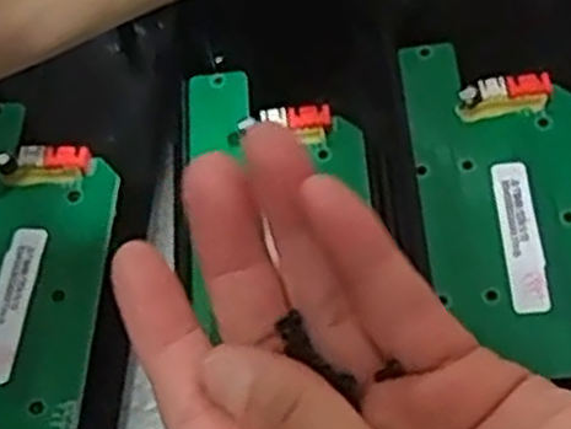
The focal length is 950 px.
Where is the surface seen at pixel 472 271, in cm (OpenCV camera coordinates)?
(5.4, 1.6, 27.3)

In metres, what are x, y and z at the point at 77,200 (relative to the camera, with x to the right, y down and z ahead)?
(-0.064, -0.004, 0.296)

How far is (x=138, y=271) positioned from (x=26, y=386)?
0.08 meters

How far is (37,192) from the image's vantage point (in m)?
0.30

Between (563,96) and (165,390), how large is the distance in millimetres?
166

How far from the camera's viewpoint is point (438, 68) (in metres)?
0.31

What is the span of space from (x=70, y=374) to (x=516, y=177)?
143 mm

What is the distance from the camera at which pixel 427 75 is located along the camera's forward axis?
1.013 feet

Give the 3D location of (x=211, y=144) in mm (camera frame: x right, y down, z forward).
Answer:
(-23, -22, 302)

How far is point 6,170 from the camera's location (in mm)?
298

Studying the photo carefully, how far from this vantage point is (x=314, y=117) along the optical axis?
11.71 inches

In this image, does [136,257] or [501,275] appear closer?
[136,257]

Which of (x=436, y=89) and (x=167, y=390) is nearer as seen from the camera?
(x=167, y=390)

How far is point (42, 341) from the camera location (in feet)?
0.89

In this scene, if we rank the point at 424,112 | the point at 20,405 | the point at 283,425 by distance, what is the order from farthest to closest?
1. the point at 424,112
2. the point at 20,405
3. the point at 283,425

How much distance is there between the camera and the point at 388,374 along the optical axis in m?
0.20

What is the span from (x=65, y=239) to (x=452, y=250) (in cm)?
11.6

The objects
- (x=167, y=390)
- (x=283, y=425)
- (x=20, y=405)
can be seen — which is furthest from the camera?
(x=20, y=405)

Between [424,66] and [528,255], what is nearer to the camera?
[528,255]

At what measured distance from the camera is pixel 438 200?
11.22 inches

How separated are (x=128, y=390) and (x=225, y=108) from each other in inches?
3.76

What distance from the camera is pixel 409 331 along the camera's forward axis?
0.19 m
